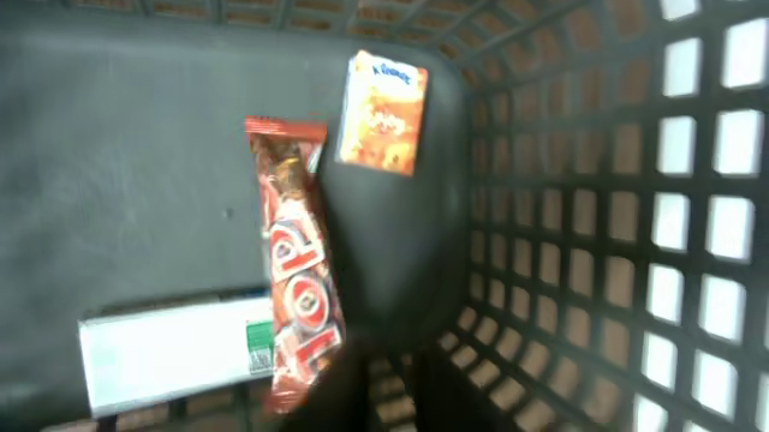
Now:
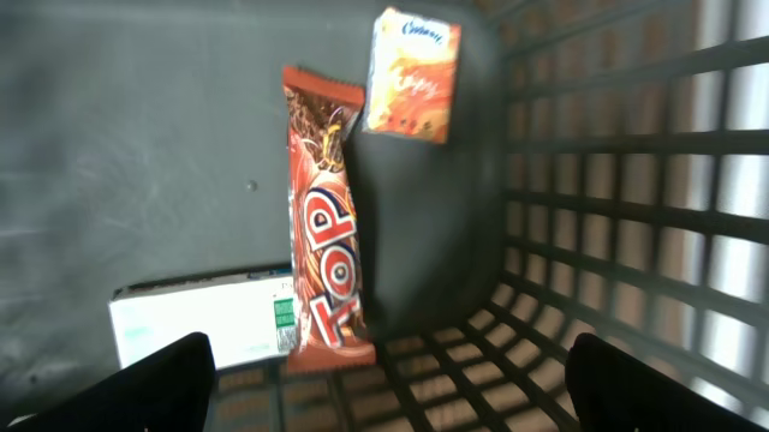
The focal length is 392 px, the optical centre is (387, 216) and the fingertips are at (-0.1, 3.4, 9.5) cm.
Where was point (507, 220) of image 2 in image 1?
[471, 247]
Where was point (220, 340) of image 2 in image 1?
[192, 364]
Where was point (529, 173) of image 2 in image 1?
[490, 205]
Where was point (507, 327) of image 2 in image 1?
[470, 348]
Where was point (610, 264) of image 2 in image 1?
[563, 290]
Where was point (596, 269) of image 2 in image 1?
[549, 293]
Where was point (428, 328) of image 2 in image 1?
[396, 350]
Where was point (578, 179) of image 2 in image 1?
[533, 211]
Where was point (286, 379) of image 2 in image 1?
[255, 402]
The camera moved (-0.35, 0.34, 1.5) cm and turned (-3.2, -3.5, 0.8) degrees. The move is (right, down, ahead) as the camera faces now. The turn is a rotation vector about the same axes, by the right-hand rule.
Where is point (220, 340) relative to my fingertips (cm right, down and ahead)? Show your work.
Same point in image 1: (192, 364)
Lens distortion: small
Corrected for the turn = (192, 364) rotated by (3.2, 3.5, -0.8) degrees = (226, 338)
Parallax in x = 226 - 220 = 6 px, too small to triangulate
Depth by eye ≈ 23.8 cm
Right of the camera = (x - centre x) * depth / focal length = (220 - 387) * 23.8 / 392 = -10.1 cm
Down from the camera = (y - centre y) * depth / focal length = (340 - 216) * 23.8 / 392 = 7.5 cm
Offset = (right, down, depth) - fingertips = (-10.1, 7.5, 23.8) - (-0.1, 3.4, 9.5) = (-10.0, 4.1, 14.3) cm
If I closed now, would that point be between the fingertips? no
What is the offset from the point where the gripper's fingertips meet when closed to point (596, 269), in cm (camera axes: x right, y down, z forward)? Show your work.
Same point in image 1: (549, 293)
Lens distortion: small
Corrected for the turn = (549, 293) rotated by (3.2, 3.5, -0.8) degrees = (577, 270)
Parallax in x = 577 - 596 = -19 px
Pixels from centre = 577 - 387 = 190 px
Depth = (focal length * move right - pixels from centre * move ahead) / parallax = (392 * (-0.35) - 190 * 1.5) / (-19) = (-137.2 - 285) / (-19) = -422.2 / (-19) = 22.2 cm
Right of the camera = (x - centre x) * depth / focal length = (596 - 387) * 22.2 / 392 = 11.8 cm
Down from the camera = (y - centre y) * depth / focal length = (269 - 216) * 22.2 / 392 = 3.0 cm
Offset = (right, down, depth) - fingertips = (11.8, 3.0, 22.2) - (-0.1, 3.4, 9.5) = (11.9, -0.4, 12.7) cm
If I closed now, would that point be between the fingertips? no
